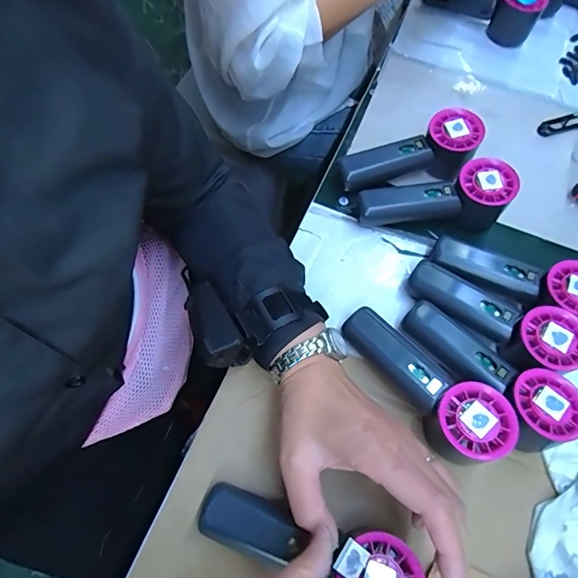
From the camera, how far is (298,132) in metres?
0.652

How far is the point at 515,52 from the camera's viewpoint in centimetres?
57.9

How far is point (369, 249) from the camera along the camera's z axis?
425 millimetres

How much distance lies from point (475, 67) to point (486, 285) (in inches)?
14.21

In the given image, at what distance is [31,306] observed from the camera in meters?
0.215

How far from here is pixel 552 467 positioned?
0.347 m

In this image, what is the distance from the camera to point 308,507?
0.268 meters

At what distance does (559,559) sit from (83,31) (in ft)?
1.539

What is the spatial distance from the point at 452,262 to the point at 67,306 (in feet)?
1.088

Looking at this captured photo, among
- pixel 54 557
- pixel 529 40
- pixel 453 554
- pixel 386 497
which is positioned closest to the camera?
pixel 453 554

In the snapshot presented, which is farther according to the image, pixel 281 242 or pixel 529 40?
pixel 529 40

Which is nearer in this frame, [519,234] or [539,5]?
[519,234]

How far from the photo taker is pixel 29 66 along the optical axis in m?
0.189

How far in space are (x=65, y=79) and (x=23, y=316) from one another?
0.121 meters

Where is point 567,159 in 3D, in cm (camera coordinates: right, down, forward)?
(34.0, -15.7, 50.1)

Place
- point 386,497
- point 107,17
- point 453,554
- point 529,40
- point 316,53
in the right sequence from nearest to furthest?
point 107,17, point 453,554, point 386,497, point 316,53, point 529,40

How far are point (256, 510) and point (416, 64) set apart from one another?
1.816 feet

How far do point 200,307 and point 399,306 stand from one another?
19.3 cm

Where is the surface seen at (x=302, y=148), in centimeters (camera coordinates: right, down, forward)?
(2.3, -23.5, 68.8)

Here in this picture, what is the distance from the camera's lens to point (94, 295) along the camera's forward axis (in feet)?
0.785

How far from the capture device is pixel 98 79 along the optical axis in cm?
21.5

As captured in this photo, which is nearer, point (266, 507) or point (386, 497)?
point (266, 507)

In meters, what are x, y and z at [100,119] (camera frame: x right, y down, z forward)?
(-0.102, -0.091, 0.223)
